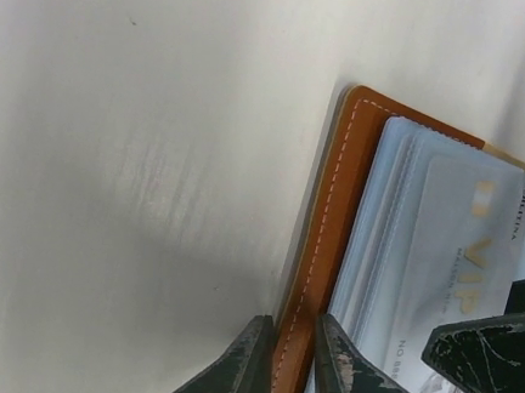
The brown card holder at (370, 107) is how far from the camera?
a) 45.6 cm
b) 14.5 cm
c) 80.8 cm
d) 25.7 cm
b
My fingers vs the brown card holder: how far apart, left to right?
a) 2.2 cm left
b) 2.2 cm right
b
